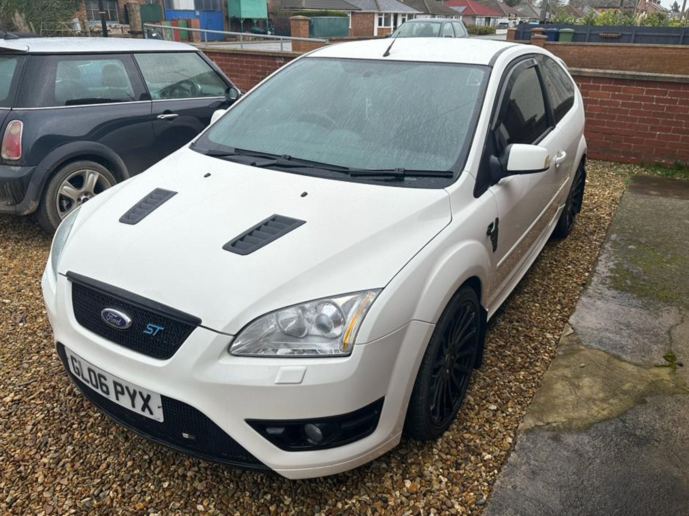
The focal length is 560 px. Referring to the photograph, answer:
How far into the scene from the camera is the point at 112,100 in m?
5.06

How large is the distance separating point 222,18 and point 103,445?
5151cm

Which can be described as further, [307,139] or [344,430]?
[307,139]

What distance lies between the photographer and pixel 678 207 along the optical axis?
5.99 metres

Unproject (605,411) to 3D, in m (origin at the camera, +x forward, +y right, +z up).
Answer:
(2.84, 1.32, -0.78)

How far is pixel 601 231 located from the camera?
5.36 meters

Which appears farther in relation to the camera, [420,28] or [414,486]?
[420,28]

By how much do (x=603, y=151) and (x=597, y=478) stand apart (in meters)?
6.62

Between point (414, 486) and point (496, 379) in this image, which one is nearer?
point (414, 486)

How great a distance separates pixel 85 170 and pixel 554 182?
3771 mm

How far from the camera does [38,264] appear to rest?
14.7ft

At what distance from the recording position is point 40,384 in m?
3.03

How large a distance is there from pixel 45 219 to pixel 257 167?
2722 millimetres

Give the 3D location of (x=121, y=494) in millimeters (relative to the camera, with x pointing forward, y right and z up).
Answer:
(2332, -920, -977)

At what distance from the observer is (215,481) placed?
239 cm

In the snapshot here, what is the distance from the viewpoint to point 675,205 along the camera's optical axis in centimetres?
605

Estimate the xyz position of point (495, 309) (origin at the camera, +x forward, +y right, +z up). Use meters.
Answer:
(3.15, 0.85, -0.29)

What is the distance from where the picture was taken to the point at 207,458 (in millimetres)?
2119

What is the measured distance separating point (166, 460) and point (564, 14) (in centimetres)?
4292

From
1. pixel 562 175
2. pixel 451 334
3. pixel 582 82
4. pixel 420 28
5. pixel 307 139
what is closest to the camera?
pixel 451 334

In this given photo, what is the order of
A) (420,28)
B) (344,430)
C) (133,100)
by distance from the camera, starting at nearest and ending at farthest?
(344,430) → (133,100) → (420,28)

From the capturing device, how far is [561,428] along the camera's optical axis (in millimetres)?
2727

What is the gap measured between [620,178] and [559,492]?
230 inches
